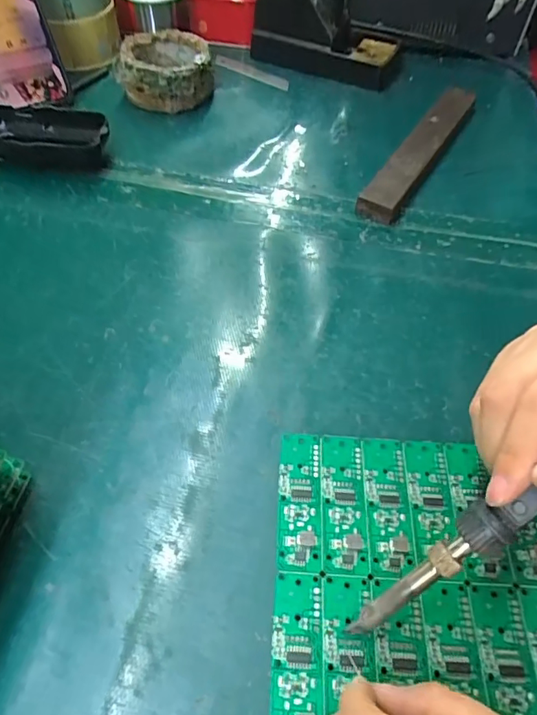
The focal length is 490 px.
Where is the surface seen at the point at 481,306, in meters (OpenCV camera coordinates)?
(0.144, -0.034, 0.330)

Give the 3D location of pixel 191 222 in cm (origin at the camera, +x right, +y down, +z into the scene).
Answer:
(-5.9, -10.4, 37.3)

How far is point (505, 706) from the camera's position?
0.19 metres

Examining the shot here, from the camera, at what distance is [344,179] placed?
16.13 inches

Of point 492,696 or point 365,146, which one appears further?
point 365,146

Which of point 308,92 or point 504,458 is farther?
point 308,92

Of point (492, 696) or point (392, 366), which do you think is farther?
point (392, 366)

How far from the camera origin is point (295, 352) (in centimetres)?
30.7

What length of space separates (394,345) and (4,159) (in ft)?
1.14

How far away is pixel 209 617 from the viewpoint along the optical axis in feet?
0.72

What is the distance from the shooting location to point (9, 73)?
0.42 meters

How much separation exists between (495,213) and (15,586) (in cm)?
40.7

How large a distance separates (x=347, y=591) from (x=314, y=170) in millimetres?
329

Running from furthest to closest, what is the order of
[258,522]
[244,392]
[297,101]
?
[297,101]
[244,392]
[258,522]

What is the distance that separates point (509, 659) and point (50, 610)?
0.650ft

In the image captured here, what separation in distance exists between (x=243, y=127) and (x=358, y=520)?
0.37m

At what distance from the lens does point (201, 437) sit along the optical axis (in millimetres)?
271

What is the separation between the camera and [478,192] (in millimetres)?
422

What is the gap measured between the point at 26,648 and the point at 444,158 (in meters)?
0.44

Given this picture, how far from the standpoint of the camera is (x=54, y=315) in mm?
316

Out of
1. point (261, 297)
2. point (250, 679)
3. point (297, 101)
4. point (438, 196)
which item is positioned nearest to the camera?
point (250, 679)

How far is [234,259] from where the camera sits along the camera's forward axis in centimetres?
35.1

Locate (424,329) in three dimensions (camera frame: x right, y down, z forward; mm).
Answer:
(103, -19, 321)
